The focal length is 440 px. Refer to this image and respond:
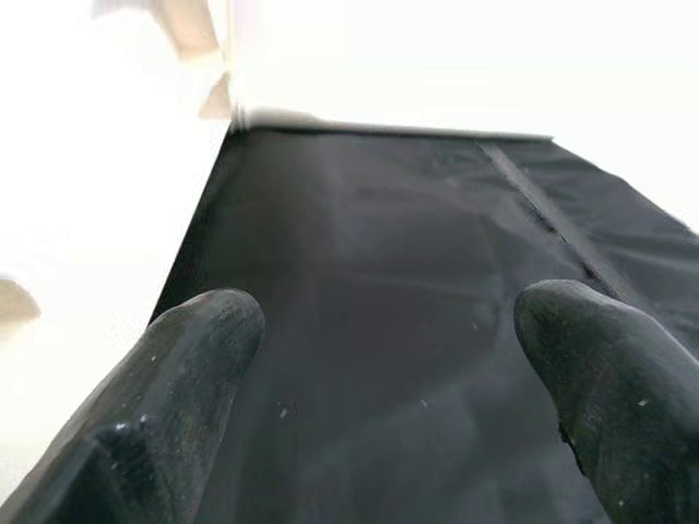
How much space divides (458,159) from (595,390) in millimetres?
402

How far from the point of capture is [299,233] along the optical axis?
0.886 feet

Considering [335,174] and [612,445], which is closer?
[612,445]

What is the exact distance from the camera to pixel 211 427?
0.245ft

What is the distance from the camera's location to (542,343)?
90 mm

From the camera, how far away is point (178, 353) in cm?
6.8

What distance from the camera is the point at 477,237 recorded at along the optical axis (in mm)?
295

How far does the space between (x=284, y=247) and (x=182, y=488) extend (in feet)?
0.630

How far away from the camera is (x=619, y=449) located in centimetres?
6.5

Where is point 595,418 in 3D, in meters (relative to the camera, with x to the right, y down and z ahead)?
(0.040, 0.026, 0.070)

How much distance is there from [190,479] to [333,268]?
0.581 feet

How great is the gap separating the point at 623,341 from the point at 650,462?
0.055 feet

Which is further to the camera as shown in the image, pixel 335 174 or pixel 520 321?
pixel 335 174

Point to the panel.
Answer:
(360, 295)

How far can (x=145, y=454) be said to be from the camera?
0.058 m

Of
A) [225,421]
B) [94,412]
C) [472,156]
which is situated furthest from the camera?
[472,156]

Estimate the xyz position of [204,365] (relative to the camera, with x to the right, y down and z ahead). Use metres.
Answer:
(-0.024, 0.017, 0.072)

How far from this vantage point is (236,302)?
90mm
